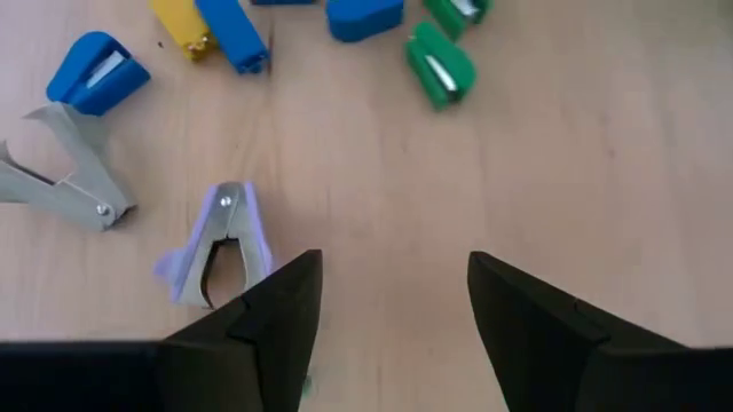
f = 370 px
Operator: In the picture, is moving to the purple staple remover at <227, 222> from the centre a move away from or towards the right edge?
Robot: away from
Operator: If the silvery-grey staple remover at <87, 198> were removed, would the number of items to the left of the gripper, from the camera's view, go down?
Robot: yes
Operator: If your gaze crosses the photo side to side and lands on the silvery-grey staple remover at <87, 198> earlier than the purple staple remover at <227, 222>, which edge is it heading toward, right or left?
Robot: right
